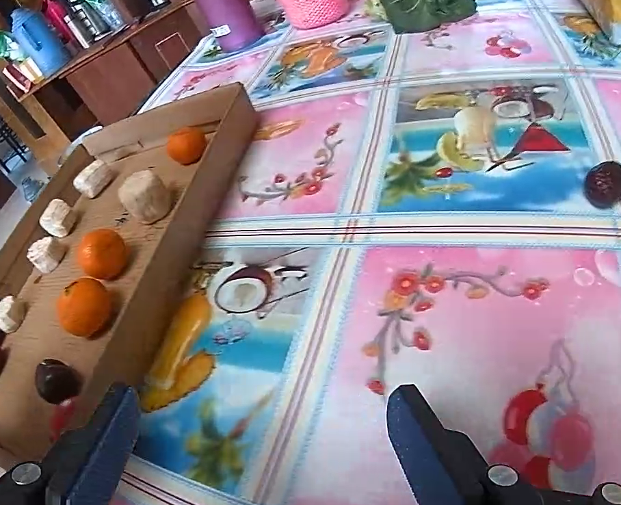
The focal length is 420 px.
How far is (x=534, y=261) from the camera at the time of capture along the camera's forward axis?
0.544 ft

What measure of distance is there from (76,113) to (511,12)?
2.177 m

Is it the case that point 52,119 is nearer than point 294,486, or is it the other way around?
point 294,486

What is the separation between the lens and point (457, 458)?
0.079 metres

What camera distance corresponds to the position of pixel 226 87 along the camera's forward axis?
0.308m

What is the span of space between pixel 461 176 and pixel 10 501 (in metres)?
0.229

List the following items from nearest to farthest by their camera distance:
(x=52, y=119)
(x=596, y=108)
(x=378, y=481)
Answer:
(x=378, y=481)
(x=596, y=108)
(x=52, y=119)

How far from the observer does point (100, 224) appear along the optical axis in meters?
0.311

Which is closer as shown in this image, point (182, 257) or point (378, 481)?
point (378, 481)

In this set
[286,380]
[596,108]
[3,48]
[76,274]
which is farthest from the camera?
[3,48]

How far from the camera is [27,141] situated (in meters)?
1.953

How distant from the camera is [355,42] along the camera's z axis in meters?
0.380

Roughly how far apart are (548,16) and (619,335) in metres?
0.330

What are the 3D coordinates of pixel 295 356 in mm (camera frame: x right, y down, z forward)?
(-6, 45, 177)

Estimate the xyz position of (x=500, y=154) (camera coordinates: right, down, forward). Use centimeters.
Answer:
(10.7, -5.5, 21.4)

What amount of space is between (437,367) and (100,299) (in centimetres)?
18.1

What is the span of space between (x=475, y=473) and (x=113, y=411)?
85 millimetres

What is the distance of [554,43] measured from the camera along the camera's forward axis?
272mm

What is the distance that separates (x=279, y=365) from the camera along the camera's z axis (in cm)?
17.6

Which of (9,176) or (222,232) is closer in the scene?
(222,232)

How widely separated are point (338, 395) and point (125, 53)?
1.556 m

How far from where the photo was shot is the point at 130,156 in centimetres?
38.1

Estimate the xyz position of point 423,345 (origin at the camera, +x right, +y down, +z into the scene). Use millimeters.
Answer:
(46, 36, 160)
